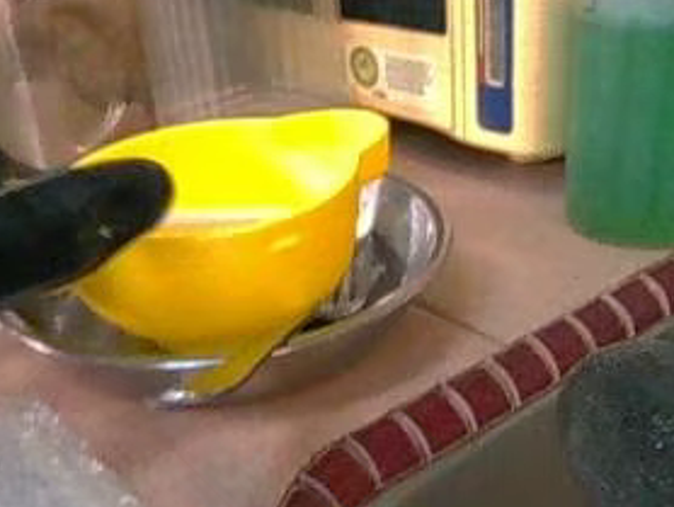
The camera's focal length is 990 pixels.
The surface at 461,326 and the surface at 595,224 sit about 0.08m from each other.
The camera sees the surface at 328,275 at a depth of 0.31m.
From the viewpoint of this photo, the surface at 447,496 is 0.30m away.
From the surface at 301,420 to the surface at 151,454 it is 0.05m.
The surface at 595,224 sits 0.38m from the camera.
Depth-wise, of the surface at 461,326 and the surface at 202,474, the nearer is the surface at 202,474.
